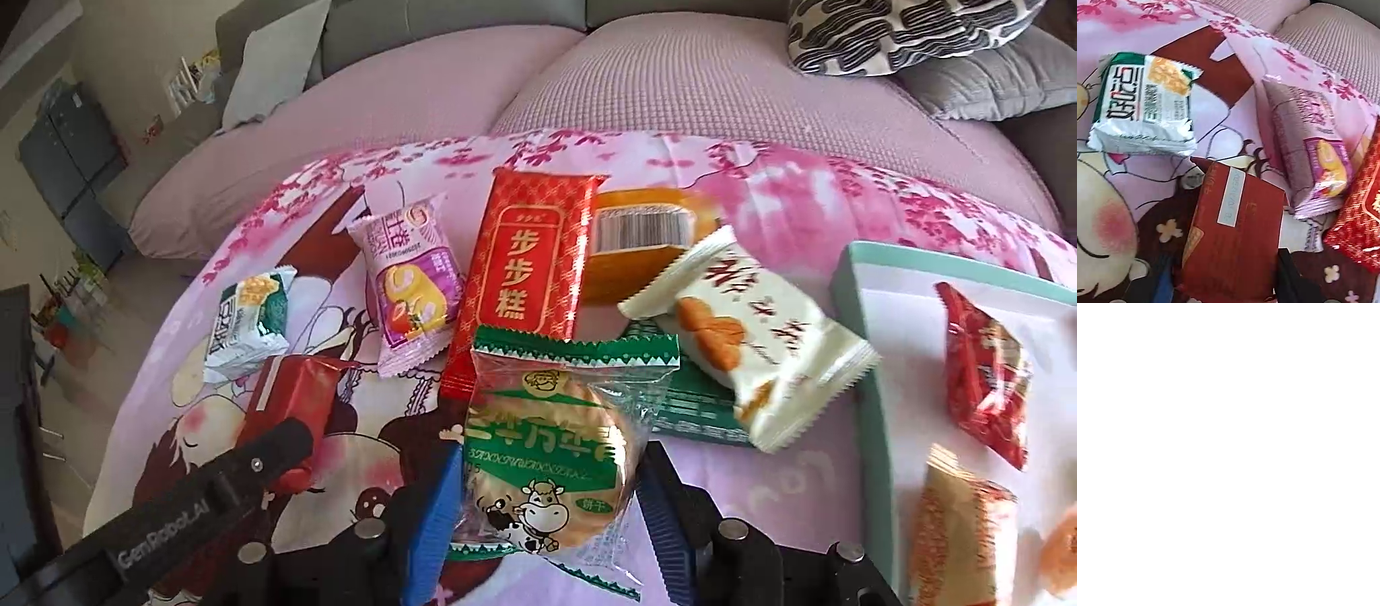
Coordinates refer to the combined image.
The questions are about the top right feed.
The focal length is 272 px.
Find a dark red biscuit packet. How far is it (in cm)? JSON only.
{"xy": [1232, 236], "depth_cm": 11.4}
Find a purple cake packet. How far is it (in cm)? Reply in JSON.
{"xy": [1310, 152], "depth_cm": 16.8}
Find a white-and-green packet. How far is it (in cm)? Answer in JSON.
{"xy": [1146, 108], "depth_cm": 13.4}
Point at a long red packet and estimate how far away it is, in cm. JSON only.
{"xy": [1376, 201], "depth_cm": 17.6}
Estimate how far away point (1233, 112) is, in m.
0.190
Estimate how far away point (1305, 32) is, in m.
0.391
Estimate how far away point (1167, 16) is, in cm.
23.7
